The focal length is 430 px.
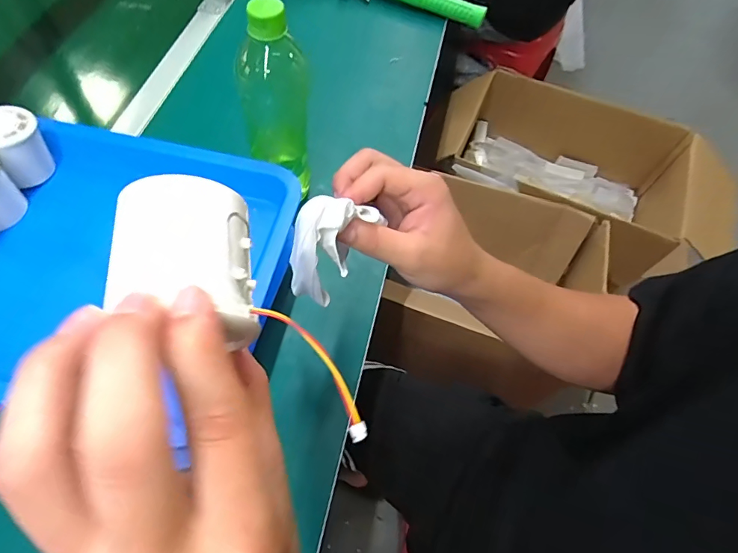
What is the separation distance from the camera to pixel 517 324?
0.370m

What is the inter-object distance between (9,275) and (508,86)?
1205 millimetres

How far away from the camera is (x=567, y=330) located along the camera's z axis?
38.1cm

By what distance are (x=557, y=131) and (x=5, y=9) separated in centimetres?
128.7

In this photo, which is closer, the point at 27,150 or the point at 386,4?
the point at 27,150

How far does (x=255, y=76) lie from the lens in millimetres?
369

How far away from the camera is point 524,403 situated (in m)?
0.754

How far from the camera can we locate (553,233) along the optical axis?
985mm

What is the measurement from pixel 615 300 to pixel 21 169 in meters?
0.554

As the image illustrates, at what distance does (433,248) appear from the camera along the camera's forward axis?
0.300 metres

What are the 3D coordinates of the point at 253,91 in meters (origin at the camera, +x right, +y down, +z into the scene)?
(-0.106, -0.168, 0.383)

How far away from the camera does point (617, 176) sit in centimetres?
129.6

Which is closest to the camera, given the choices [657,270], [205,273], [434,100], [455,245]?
[205,273]

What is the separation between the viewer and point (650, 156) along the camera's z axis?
3.985 feet

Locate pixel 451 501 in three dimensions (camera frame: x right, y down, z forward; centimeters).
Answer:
(10.0, 27.7, 54.7)

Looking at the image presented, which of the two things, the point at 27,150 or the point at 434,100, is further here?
the point at 434,100

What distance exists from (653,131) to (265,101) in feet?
3.684

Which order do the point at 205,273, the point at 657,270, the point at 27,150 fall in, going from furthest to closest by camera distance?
the point at 657,270
the point at 27,150
the point at 205,273

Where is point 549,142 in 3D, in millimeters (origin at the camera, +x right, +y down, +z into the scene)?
(500, -378, 1278)

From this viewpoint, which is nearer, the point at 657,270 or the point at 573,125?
the point at 657,270

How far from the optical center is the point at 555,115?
47.59 inches

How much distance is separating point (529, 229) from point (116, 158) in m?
0.835

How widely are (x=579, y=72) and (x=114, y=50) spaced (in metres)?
2.019
